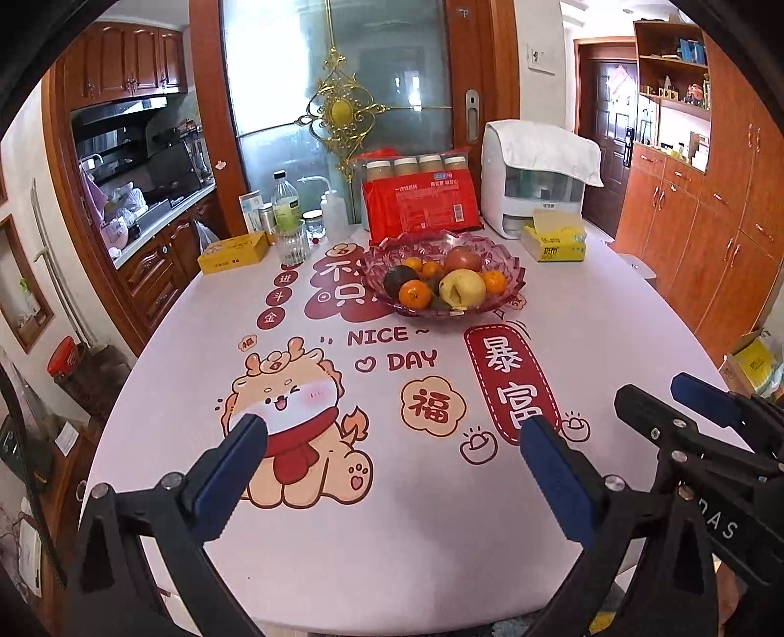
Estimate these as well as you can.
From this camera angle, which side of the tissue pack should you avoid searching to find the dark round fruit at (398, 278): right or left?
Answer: right
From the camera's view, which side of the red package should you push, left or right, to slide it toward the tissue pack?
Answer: left
